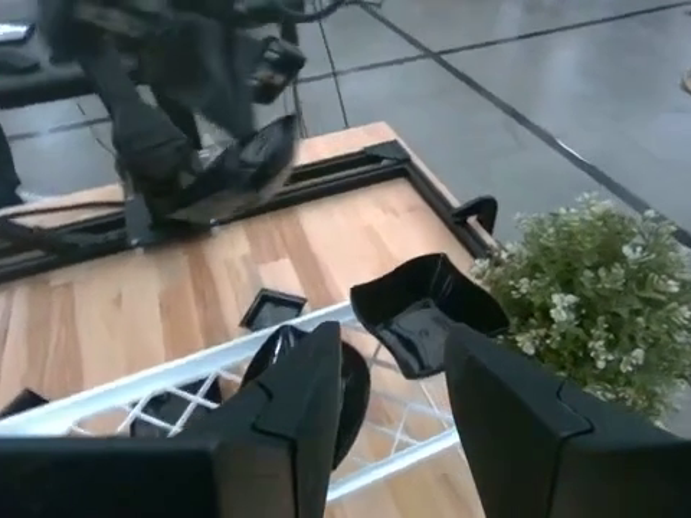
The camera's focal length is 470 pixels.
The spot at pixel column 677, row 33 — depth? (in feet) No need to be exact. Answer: 11
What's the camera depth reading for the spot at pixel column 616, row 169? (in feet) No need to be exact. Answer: 7
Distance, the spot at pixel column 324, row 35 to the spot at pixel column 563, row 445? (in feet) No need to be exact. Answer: 12
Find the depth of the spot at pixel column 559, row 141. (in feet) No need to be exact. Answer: 8
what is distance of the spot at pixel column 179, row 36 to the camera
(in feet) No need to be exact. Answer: 1
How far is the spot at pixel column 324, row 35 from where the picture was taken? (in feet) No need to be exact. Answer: 11
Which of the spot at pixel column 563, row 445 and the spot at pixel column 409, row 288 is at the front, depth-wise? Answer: spot at pixel column 563, row 445
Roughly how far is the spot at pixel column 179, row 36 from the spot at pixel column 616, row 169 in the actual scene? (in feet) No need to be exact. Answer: 8
